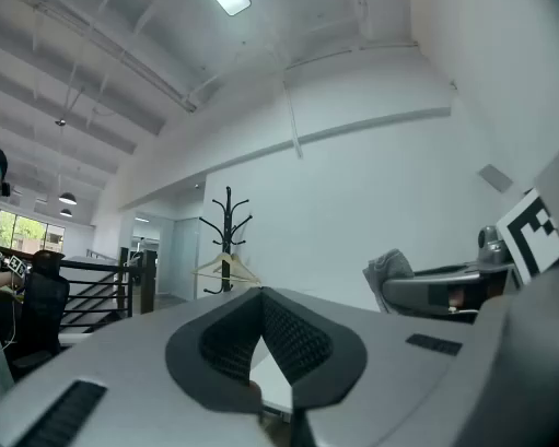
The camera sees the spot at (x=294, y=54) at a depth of 1.36 meters.
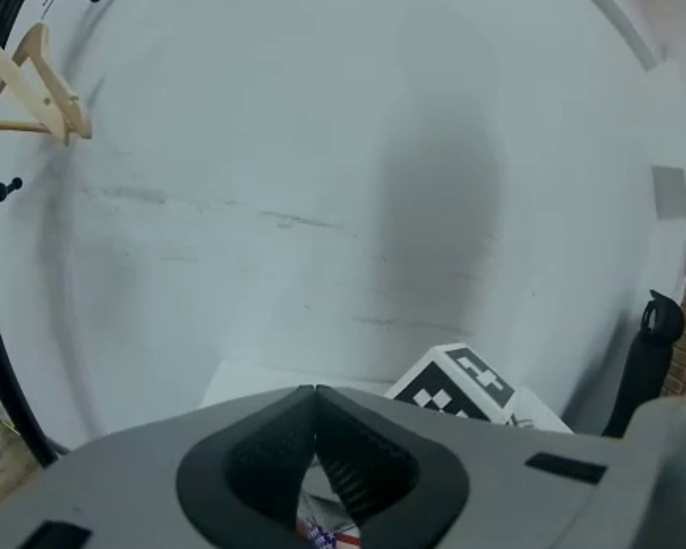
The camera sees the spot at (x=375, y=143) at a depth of 0.35 meters.
